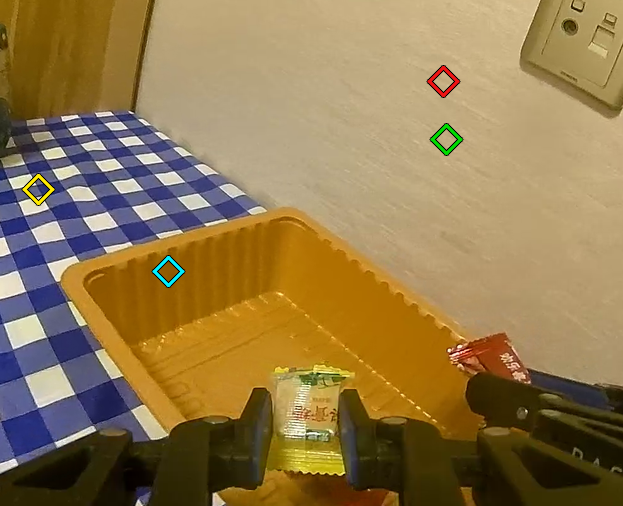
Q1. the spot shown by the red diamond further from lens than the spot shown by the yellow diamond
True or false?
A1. false

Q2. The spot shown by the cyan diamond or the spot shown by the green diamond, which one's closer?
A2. the spot shown by the cyan diamond

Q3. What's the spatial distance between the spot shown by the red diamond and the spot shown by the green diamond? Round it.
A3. about 5 cm

